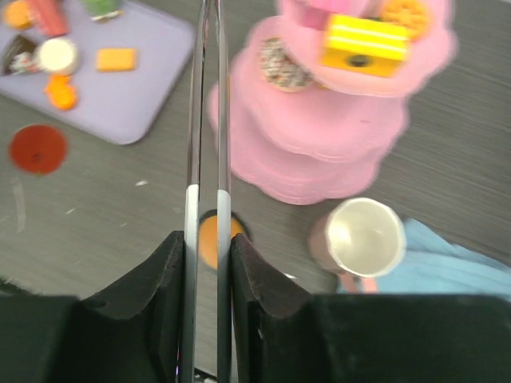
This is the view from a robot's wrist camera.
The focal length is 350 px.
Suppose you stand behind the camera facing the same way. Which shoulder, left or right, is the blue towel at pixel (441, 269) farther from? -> Left.
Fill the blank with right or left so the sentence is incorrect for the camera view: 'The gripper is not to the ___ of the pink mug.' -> Left.
